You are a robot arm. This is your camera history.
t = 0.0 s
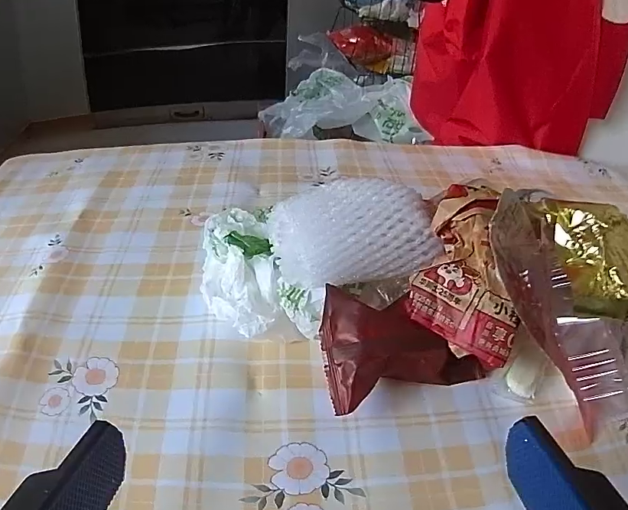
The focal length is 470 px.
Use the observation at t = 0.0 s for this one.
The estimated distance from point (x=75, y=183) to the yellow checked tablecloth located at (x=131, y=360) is 34.1 centimeters.
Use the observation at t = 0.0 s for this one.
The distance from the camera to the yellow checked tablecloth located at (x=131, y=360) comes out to 34.4 centimeters.
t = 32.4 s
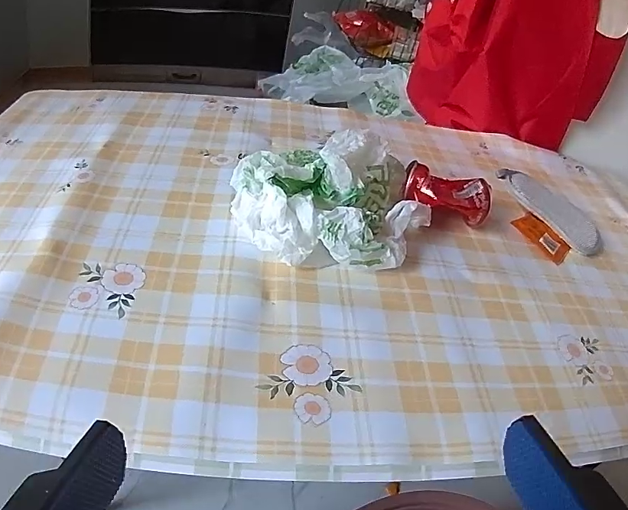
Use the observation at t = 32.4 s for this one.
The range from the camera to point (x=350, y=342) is 37.2 centimeters.
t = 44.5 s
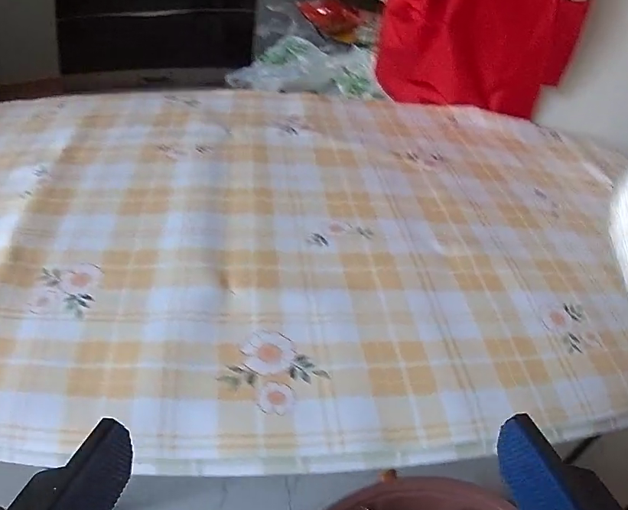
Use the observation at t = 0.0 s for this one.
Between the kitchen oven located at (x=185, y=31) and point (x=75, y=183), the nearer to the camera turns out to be point (x=75, y=183).
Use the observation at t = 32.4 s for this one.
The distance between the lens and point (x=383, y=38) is 145.9 centimeters.
